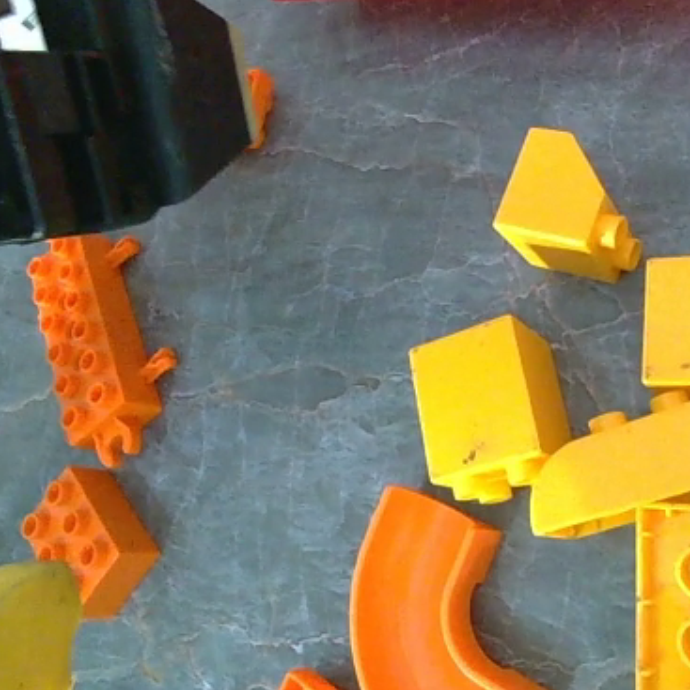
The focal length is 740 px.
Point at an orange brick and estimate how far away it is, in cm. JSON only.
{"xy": [87, 527], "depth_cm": 26.4}
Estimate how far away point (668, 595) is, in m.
0.179
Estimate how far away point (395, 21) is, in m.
0.291
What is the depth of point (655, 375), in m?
0.174
